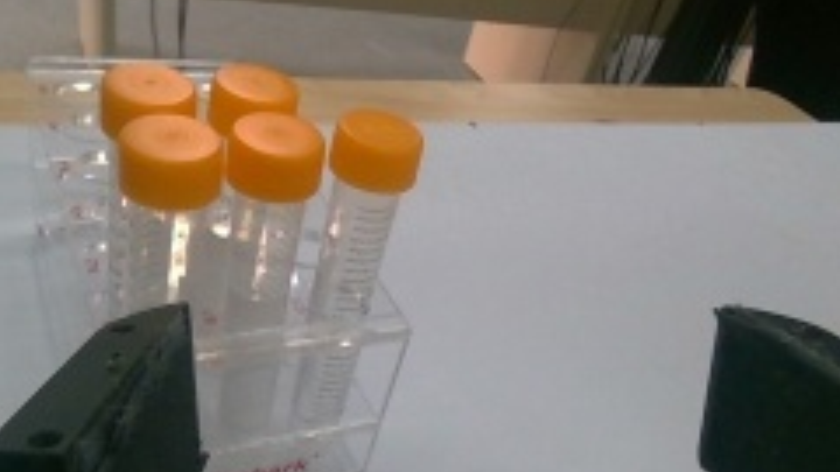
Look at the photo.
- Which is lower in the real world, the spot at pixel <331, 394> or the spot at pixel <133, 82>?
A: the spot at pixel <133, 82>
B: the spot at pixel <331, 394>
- B
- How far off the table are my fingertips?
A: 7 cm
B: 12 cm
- B
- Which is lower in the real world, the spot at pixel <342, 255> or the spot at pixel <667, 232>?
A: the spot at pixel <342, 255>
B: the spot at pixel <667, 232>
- B
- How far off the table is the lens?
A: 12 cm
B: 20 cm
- B
